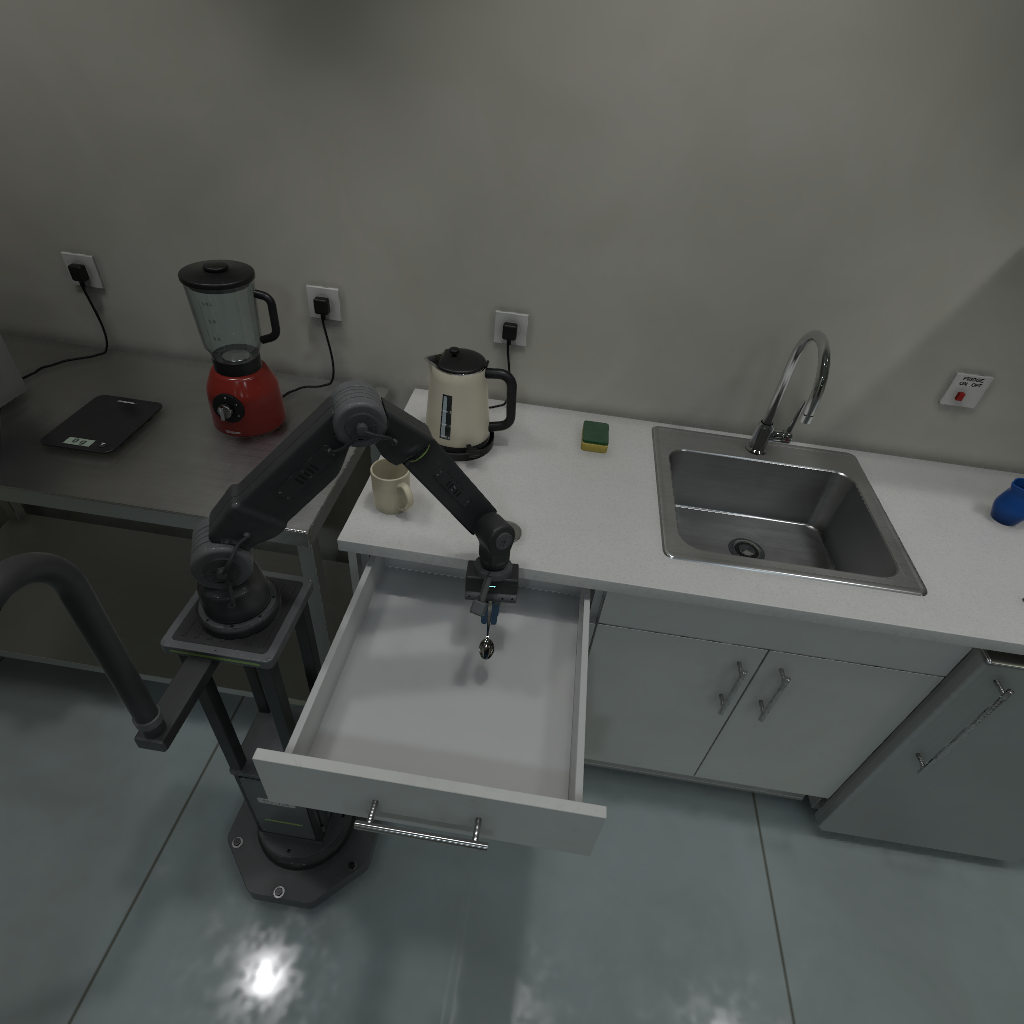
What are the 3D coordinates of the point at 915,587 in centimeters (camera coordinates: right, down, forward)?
(82.2, 15.4, 122.7)

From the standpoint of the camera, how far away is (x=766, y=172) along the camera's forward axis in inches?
48.53

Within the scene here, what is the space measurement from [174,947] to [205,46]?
1.979 metres

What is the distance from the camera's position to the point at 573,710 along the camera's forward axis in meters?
1.109

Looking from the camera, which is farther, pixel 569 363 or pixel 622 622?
pixel 569 363

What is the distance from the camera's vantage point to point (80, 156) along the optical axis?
1.383 meters

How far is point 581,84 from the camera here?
1.178 m

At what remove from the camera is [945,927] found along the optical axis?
62.30 inches

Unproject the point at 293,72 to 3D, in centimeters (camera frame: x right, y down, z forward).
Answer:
(-44.5, -89.5, 122.6)

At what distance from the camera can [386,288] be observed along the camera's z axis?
58.70 inches

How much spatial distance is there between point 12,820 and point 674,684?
175.4 cm

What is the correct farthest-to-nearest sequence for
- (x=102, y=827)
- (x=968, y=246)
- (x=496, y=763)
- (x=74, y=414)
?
(x=102, y=827), (x=74, y=414), (x=968, y=246), (x=496, y=763)

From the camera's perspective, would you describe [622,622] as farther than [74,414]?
No

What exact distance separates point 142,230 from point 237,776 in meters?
1.310

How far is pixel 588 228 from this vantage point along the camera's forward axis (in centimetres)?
134.4

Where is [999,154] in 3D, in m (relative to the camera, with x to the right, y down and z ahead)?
(0.943, -0.692, 1.165)

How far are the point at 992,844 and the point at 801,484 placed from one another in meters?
1.118

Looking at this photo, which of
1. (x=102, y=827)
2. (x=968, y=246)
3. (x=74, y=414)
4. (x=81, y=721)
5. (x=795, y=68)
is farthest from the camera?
(x=81, y=721)

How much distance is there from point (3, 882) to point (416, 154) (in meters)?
1.986

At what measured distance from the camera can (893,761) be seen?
143.8 centimetres

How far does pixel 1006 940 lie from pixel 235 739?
6.547 feet

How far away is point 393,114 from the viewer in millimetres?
1251

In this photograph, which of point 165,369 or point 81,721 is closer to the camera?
point 165,369
